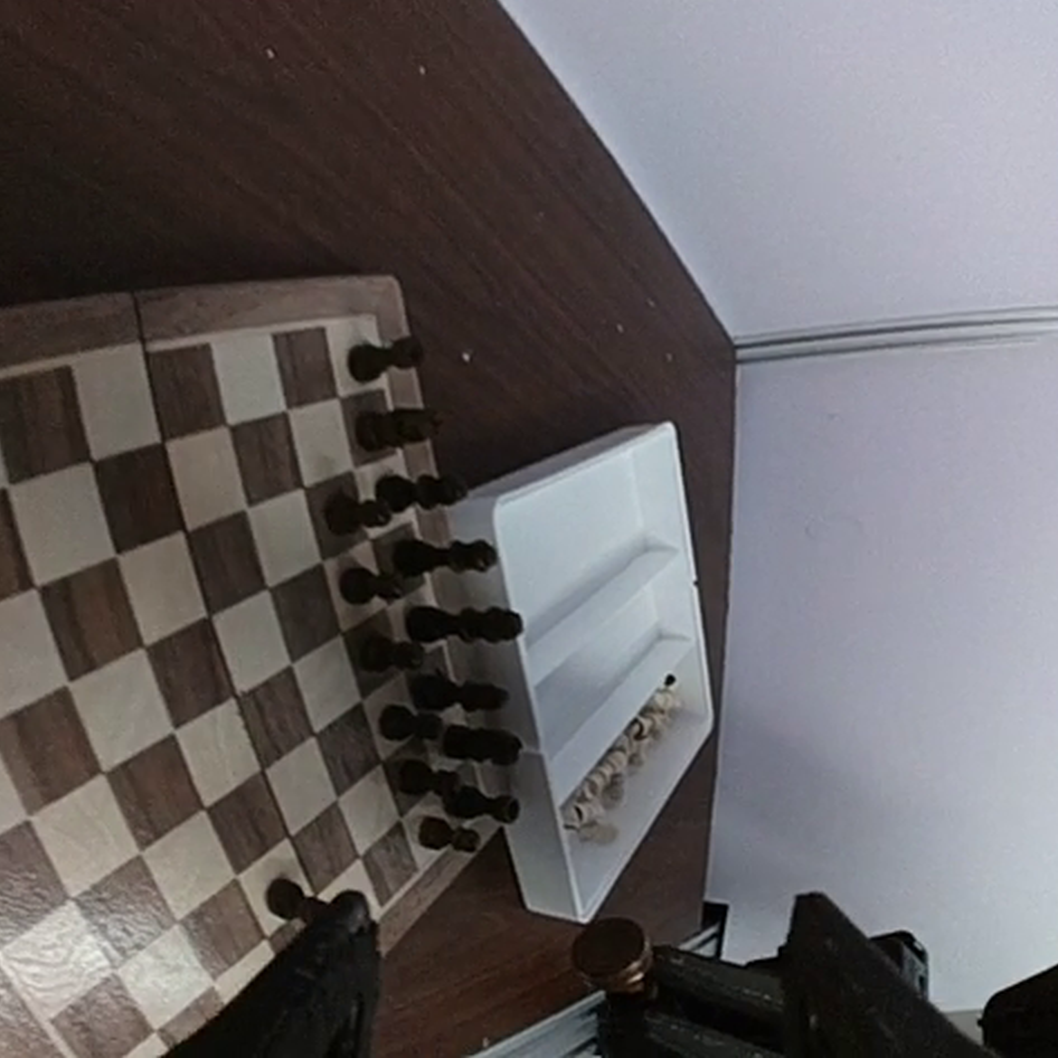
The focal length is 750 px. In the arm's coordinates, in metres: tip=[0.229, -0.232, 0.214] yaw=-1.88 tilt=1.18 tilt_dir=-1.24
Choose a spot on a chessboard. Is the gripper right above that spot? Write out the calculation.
Chessboard: pixel (99, 634)
Spot straight below the gripper: (37, 766)
Error right in the picture ≈ 0.020 m
Error up in the picture ≈ 0.041 m
Picture right, in the arm's axes = (cos(yaw), sin(yaw)) = (cos(-1.88), sin(-1.88)) = (-0.304, -0.953)
Picture up, in the arm's axes = (-sin(yaw), cos(yaw)) = (0.953, -0.304)
Move = error right · picture right + error up · picture up = 0.020 · (-0.304, -0.953) + 0.041 · (0.953, -0.304) = (0.033, -0.032) m
Target = tip + move = (0.229, -0.232) + (0.033, -0.032) = (0.262, -0.264) m
Length of the move = √(0.033² + (-0.032)²) = 0.046 m
Lined up (within 0.02 m)? 0.046 ≥ 0.02, so no
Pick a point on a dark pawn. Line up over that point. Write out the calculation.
Dark pawn: pixel (367, 363)
Spot straight below the gripper: (37, 766)
Error right in the picture ≈ 0.122 m
Error up in the picture ≈ 0.160 m
Picture right, in the arm's axes = (cos(yaw), sin(yaw)) = (cos(-1.88), sin(-1.88)) = (-0.304, -0.953)
Picture up, in the arm's axes = (-sin(yaw), cos(yaw)) = (0.953, -0.304)
Move = error right · picture right + error up · picture up = 0.122 · (-0.304, -0.953) + 0.160 · (0.953, -0.304) = (0.115, -0.165) m
Target = tip + move = (0.229, -0.232) + (0.115, -0.165) = (0.344, -0.397) m
Length of the move = √(0.115² + (-0.165)²) = 0.201 m
Lined up before moving (within 0.02 m)? 0.201 ≥ 0.02, so no
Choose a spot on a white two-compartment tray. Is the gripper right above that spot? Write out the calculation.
White two-compartment tray: pixel (587, 526)
Spot straight below the gripper: (37, 766)
Error right in the picture ≈ 0.381 m
Error up in the picture ≈ 0.135 m
Picture right, in the arm's axes = (cos(yaw), sin(yaw)) = (cos(-1.88), sin(-1.88)) = (-0.304, -0.953)
Picture up, in the arm's axes = (-sin(yaw), cos(yaw)) = (0.953, -0.304)
Move = error right · picture right + error up · picture up = 0.381 · (-0.304, -0.953) + 0.135 · (0.953, -0.304) = (0.013, -0.404) m
Target = tip + move = (0.229, -0.232) + (0.013, -0.404) = (0.242, -0.636) m
Length of the move = √(0.013² + (-0.404)²) = 0.404 m
Lined up (within 0.02 m)? 0.404 ≥ 0.02, so no
